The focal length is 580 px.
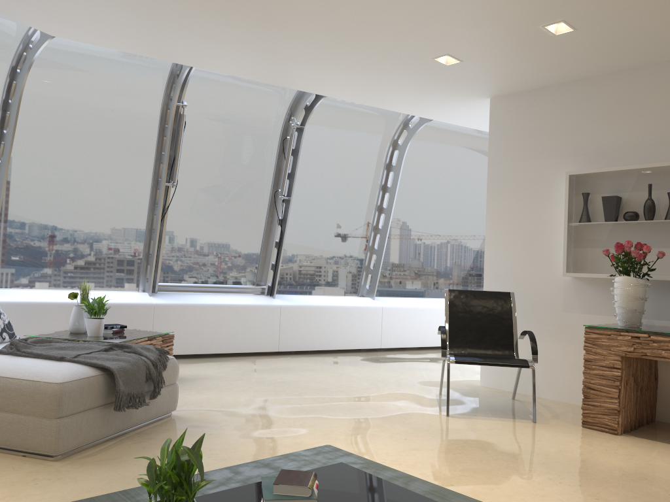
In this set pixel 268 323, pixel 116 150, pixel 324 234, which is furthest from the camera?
pixel 324 234

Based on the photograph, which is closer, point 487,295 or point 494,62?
point 494,62

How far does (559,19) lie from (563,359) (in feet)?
9.39

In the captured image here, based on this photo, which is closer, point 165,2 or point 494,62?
point 165,2

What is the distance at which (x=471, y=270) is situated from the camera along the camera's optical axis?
933 centimetres

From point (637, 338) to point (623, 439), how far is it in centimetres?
70

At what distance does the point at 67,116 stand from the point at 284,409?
12.7 ft

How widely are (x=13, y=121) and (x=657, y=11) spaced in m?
5.51

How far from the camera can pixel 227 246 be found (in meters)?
7.22

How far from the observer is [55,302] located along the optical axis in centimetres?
593

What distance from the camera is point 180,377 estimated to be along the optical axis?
18.1ft

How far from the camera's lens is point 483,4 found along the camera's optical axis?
389cm

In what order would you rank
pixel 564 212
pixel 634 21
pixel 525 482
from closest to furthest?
pixel 525 482 < pixel 634 21 < pixel 564 212

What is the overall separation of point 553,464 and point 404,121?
17.1ft

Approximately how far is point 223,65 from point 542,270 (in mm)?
3486

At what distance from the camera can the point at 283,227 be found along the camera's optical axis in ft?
23.7

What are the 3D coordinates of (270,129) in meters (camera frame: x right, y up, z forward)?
(-0.78, 1.48, 7.06)

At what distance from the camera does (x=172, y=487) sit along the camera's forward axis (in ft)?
5.65

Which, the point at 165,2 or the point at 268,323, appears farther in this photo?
the point at 268,323

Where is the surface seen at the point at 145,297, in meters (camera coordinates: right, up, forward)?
(-2.13, -0.53, 6.52)

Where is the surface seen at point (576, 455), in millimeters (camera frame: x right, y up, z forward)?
(1479, -1258, 3560)

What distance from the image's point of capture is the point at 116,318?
622 centimetres

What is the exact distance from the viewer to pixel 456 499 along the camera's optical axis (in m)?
2.74
